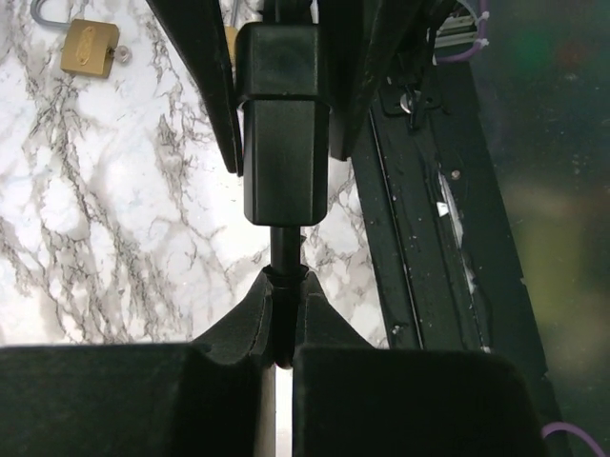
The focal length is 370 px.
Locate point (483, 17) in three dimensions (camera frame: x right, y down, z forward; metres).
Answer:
(0.214, -0.262, 0.449)

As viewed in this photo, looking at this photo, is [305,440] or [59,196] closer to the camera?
[305,440]

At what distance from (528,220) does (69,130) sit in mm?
539

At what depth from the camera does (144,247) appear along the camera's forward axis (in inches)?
16.16

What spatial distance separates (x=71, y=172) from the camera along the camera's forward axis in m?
0.423

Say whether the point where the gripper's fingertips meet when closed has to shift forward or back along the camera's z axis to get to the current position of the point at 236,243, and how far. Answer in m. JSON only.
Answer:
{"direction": "forward", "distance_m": 0.263}

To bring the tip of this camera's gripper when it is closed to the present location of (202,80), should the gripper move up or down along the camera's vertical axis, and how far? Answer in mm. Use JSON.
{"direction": "up", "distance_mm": 56}

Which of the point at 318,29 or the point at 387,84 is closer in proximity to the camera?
the point at 318,29

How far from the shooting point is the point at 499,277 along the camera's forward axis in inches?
16.10

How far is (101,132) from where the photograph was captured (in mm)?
431

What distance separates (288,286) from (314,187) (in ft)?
0.116

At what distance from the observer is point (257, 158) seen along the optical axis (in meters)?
0.091

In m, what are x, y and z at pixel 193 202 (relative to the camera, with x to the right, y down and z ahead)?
(-0.128, -0.035, 0.419)

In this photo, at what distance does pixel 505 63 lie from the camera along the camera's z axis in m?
0.449

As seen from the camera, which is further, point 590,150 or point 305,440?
point 590,150

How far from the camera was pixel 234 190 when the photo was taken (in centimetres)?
42.2

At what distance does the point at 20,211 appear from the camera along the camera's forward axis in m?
0.415

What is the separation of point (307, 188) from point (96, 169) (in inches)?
16.28

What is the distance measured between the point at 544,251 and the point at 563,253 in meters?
0.022

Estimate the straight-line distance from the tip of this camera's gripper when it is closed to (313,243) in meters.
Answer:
0.265

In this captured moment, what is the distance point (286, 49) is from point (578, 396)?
0.474 meters

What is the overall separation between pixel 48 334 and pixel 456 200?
0.470m

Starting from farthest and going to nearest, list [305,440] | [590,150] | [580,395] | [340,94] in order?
[590,150], [580,395], [340,94], [305,440]

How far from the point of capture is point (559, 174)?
42.8 centimetres

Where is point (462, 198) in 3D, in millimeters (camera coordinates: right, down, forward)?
(176, -39, 422)

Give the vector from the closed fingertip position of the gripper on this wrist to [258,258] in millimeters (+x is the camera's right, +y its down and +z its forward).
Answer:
(-47, 9, 261)

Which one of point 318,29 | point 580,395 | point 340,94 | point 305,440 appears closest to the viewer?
point 305,440
